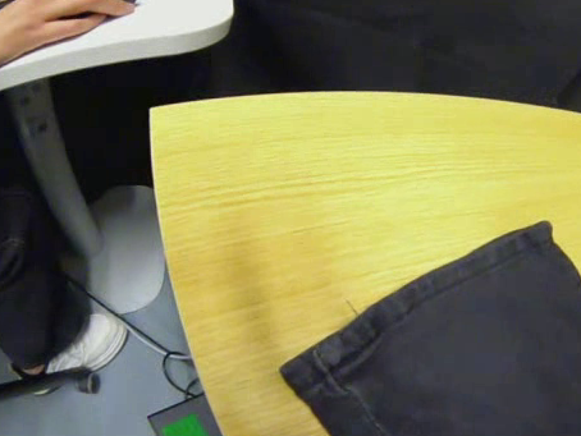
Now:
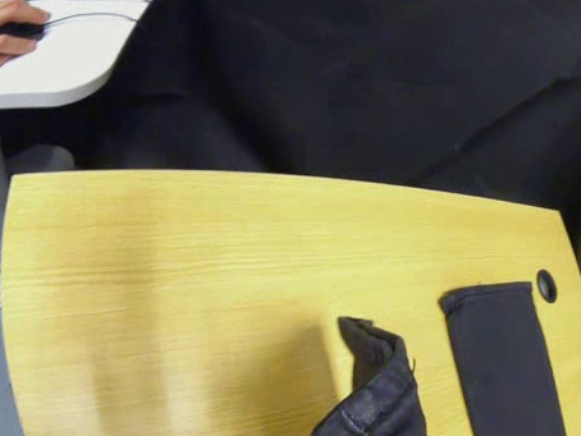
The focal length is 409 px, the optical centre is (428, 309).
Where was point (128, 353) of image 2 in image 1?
[359, 265]
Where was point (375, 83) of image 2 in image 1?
[458, 50]
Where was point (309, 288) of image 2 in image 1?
[527, 194]
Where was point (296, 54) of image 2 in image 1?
[369, 37]
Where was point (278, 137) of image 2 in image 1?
hidden
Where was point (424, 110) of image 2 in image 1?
[514, 67]
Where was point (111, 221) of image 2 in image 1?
[291, 136]
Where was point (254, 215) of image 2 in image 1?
[445, 129]
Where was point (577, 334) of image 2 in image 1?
out of view
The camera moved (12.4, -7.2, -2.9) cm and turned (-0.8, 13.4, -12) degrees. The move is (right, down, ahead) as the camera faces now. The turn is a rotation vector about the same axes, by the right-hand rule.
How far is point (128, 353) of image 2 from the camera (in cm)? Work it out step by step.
Same point in image 1: (359, 265)
Lens distortion: too large to triangulate
Estimated depth ≈ 21.7 cm
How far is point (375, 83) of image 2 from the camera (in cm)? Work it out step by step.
Same point in image 1: (458, 50)
Lens distortion: too large to triangulate
Estimated depth ≈ 65.3 cm
